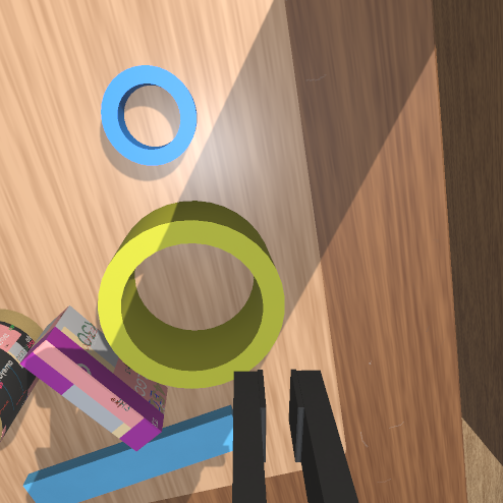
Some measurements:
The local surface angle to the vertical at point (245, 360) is 90 deg.
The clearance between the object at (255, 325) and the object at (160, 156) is 0.025 meters.
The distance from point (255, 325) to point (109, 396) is 0.094 meters.
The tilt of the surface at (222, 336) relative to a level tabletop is 90 deg.
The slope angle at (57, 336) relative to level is 90 deg.
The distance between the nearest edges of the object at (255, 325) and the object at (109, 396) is 0.021 meters.
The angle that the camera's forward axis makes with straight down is 19 deg.
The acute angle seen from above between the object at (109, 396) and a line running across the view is 49 deg.
